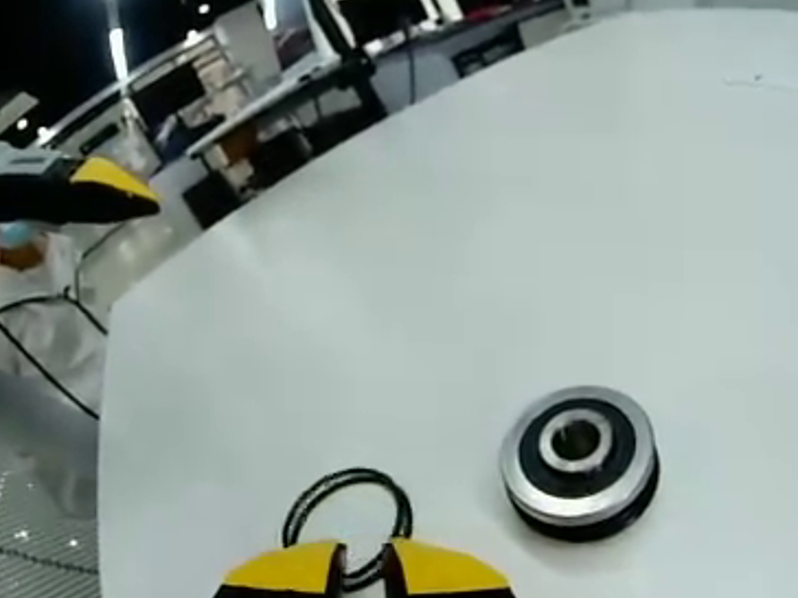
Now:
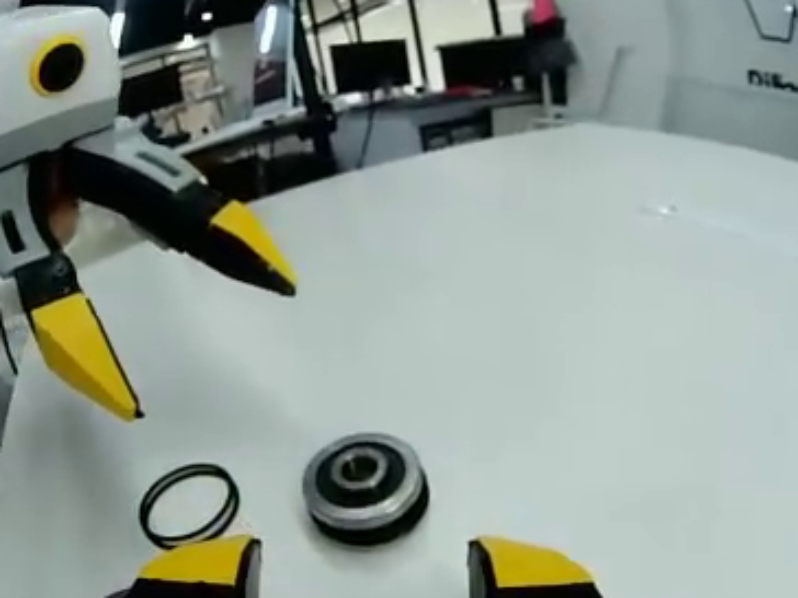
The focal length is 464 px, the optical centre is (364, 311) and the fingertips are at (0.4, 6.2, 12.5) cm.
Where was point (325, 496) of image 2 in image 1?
[535, 483]
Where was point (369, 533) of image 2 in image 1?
[600, 524]
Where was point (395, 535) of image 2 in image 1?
[629, 521]
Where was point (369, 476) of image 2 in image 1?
[591, 449]
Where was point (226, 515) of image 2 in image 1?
[401, 524]
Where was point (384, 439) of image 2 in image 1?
[595, 393]
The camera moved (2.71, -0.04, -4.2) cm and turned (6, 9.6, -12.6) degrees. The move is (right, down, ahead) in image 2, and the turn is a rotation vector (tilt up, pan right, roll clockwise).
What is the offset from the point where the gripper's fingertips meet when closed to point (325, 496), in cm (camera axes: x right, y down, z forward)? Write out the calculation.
In image 1: (535, 483)
Lens distortion: too large to triangulate
Depth by eye ~ 14.8 cm
Right of the camera ~ -1.3 cm
Down from the camera ~ 6.2 cm
Offset = (right, down, depth) - fingertips = (-1.3, 6.2, 14.8) - (0.4, 6.2, 12.5) = (-1.7, 0.0, 2.3) cm
Between the fingers? no
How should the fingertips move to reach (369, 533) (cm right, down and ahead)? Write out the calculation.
In image 1: (600, 524)
Lens distortion: too large to triangulate
Depth by eye ~ 14.0 cm
Right of the camera ~ 0.1 cm
Down from the camera ~ 7.3 cm
Offset = (right, down, depth) - fingertips = (0.1, 7.3, 14.0) - (0.4, 6.2, 12.5) = (-0.3, 1.1, 1.5) cm
Between the fingers? maybe
